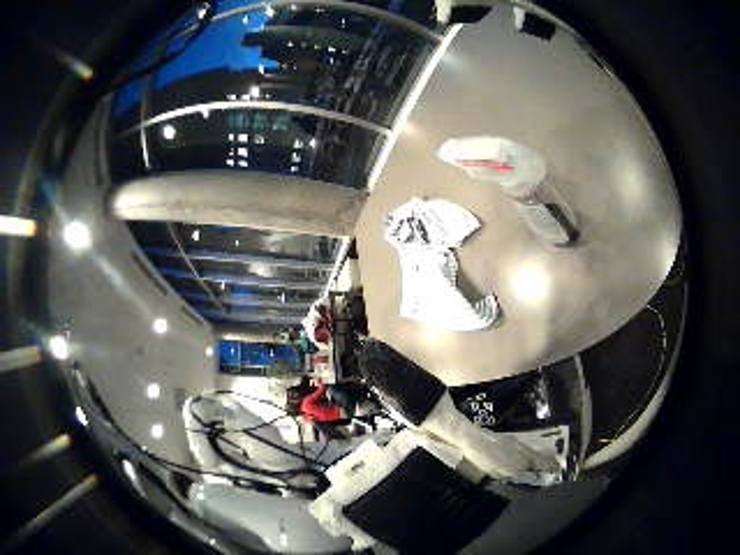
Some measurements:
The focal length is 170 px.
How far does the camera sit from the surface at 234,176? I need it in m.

It's about 1.41m away.

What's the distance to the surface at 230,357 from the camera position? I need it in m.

The camera is 5.32m from the surface at 230,357.

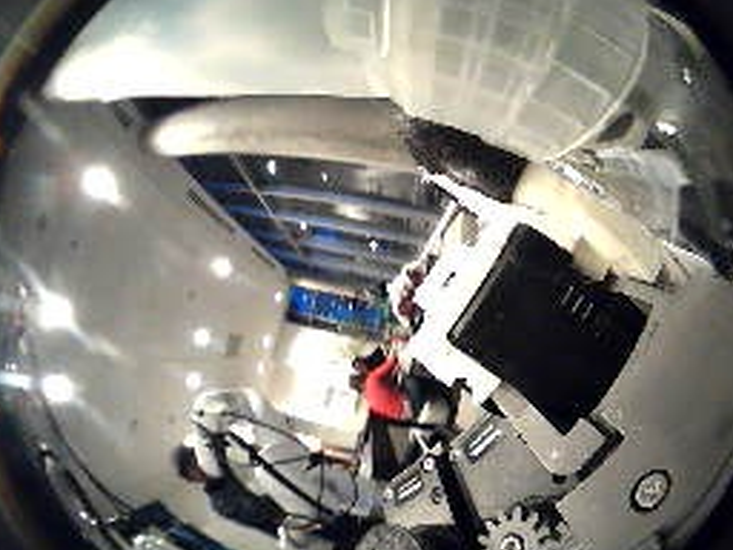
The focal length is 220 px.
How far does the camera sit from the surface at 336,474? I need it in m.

It's about 0.39m away.

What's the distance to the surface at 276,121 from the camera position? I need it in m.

The camera is 1.52m from the surface at 276,121.

